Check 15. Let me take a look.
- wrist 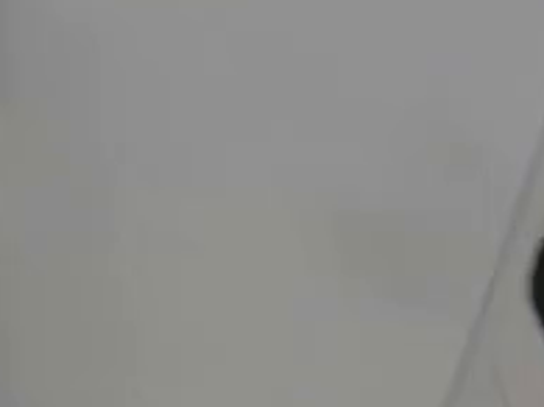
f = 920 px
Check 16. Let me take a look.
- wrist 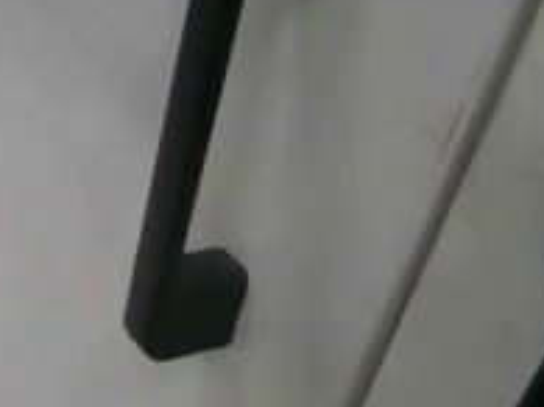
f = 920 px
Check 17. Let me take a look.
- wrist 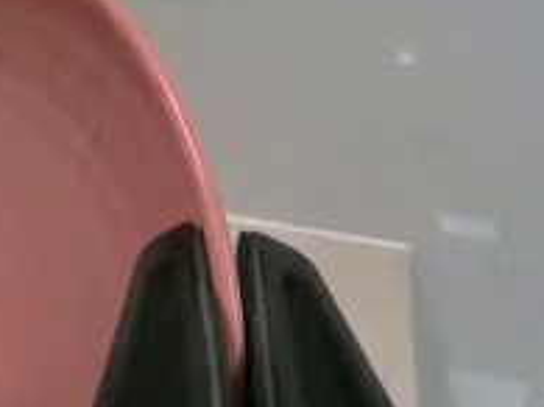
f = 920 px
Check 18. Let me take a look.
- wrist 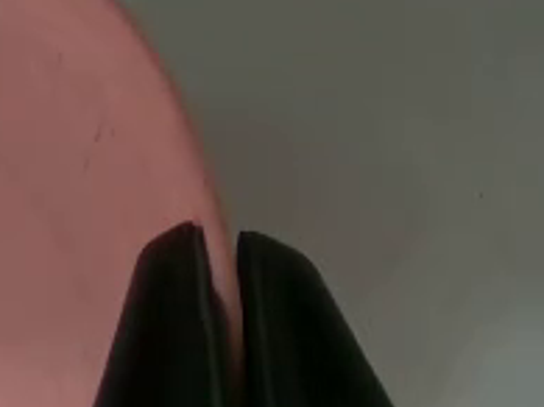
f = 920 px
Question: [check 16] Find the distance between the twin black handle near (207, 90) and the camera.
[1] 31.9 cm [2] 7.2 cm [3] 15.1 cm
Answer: 3

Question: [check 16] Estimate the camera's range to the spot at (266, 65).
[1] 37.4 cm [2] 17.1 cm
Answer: 2

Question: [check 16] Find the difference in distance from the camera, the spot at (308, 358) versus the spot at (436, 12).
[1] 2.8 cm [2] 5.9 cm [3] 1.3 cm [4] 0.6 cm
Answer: 1

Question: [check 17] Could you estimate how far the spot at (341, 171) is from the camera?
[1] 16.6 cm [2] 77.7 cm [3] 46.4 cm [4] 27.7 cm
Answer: 2

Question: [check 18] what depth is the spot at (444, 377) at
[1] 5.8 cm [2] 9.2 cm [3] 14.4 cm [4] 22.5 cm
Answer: 4

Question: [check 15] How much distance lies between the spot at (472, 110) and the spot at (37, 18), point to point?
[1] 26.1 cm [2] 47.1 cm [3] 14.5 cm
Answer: 1

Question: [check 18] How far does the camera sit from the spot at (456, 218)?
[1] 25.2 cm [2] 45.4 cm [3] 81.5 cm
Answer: 1

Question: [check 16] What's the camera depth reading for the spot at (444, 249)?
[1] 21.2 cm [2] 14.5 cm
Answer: 2

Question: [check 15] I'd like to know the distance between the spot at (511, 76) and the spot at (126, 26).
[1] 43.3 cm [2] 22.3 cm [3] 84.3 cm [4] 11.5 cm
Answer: 2

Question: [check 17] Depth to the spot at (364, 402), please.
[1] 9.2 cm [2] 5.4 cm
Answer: 1

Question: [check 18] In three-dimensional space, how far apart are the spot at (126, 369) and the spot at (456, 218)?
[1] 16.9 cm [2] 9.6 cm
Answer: 1

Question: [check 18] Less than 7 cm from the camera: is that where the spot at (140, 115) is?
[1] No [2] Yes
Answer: 1

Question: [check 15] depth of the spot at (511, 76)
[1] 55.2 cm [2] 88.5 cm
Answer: 1

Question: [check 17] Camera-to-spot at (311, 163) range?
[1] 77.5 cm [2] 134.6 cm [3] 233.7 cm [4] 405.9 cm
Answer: 1

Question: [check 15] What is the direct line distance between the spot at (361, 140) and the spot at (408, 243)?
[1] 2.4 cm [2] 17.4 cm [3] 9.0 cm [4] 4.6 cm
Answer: 3

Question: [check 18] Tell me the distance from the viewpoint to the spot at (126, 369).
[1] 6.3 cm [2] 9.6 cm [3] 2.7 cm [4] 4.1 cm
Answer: 2

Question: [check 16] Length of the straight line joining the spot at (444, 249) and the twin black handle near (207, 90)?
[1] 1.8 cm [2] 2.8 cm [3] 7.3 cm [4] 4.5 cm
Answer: 4

